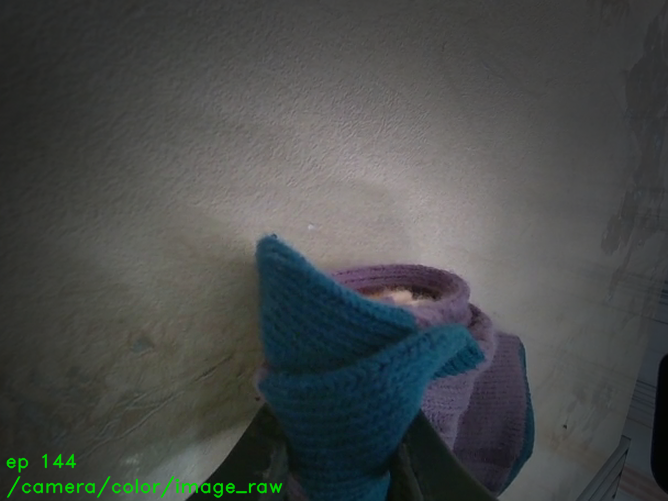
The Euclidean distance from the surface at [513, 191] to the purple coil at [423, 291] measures 81 millimetres.
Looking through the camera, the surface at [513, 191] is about 160 millimetres away.
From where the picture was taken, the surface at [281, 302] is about 70 millimetres away.
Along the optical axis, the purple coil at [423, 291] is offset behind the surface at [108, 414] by 24 millimetres.
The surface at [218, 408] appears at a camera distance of 93 millimetres.
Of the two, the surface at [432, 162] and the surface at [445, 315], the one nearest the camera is the surface at [445, 315].
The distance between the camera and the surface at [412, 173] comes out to 118 millimetres.
